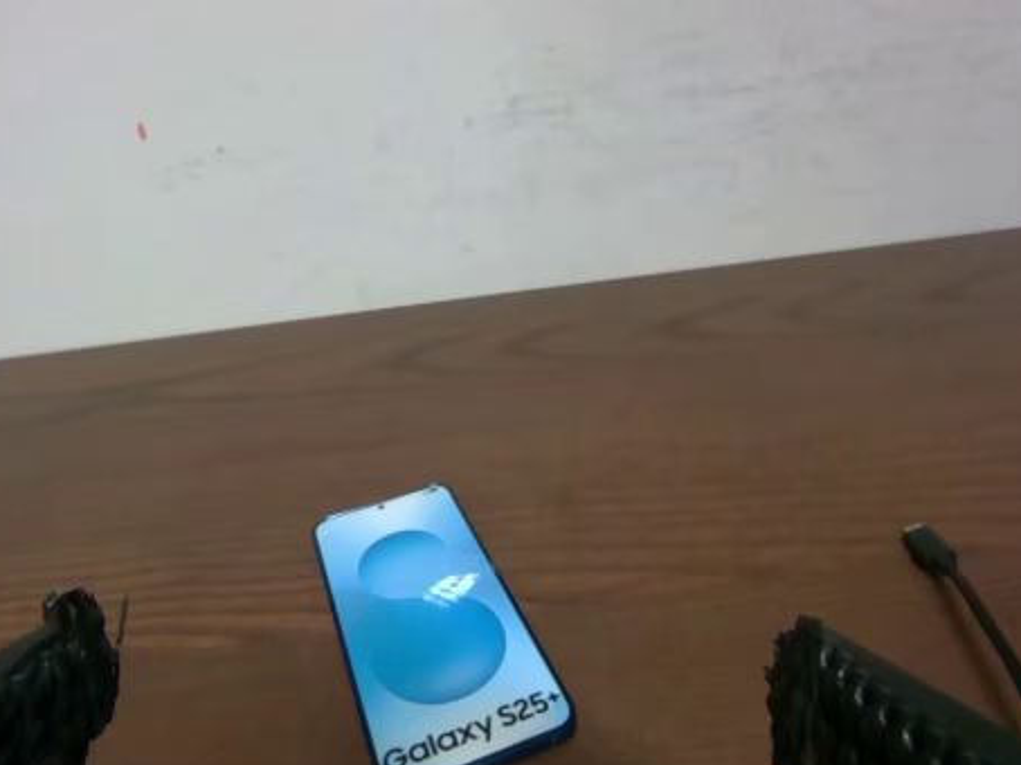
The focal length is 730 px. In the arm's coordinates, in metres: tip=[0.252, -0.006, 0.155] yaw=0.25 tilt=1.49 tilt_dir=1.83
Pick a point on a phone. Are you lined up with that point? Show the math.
Phone: pixel (464, 698)
Spot straight below the gripper: below the picture
Error right in the picture ≈ -0.010 m
Error up in the picture ≈ 0.114 m
Picture right, in the arm's axes = (cos(yaw), sin(yaw)) = (cos(0.25), sin(0.25)) = (0.969, 0.247)
Picture up, in the arm's axes = (-sin(yaw), cos(yaw)) = (-0.247, 0.969)
Move = error right × picture right + error up × picture up = -0.010 × (0.969, 0.247) + 0.114 × (-0.247, 0.969) = (-0.038, 0.108) m
New position = tip + move = (0.252, -0.006) + (-0.038, 0.108) = (0.214, 0.102) m
Length of the move = √((-0.038)² + 0.108²) = 0.114 m
Lined up (within 0.02 m)? 0.114 ≥ 0.02, so no
